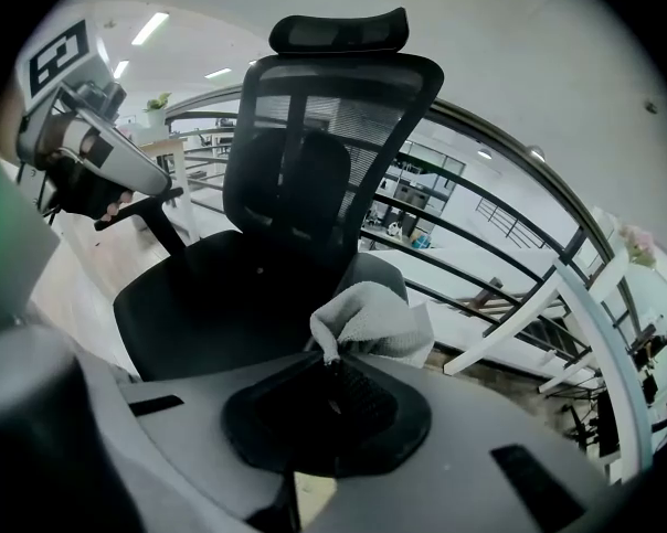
Find the distance between the surface at (347, 328) and the camera. Answer in a sentence. -> Its depth is about 11.6 centimeters.
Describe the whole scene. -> A wide-angle view shows a black office chair with a mesh back and headrest beside a curved dark railing in a bright, white-walled indoor space. A light grey cloth is at the tip of the gripper in the foreground, and at the left a hand holds a device with a black-and-white square marker on it. Beyond the railing, more of the building can be seen, with various items in the background.
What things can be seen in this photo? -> There is a black mesh office chair, a light grey cloth, a dark railing, a potted plant, pink flowers, ceiling lights, and another hand-held device with a black-and-white marker.
For this image, determine the depth of the surface at (464, 200). Answer in a sentence. -> The camera is 444.5 centimeters from the surface at (464, 200).
The surface at (458, 295) is how far from the camera? Answer in a sentence. -> It's about 205.4 centimeters away.
Can you tell how far the cloth @ (369, 320) is from the camera? Tell me briefly. -> Estimated at 11.4 centimeters.
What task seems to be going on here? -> A gripper seems to be handling a light grey cloth, perhaps to wipe or move it.
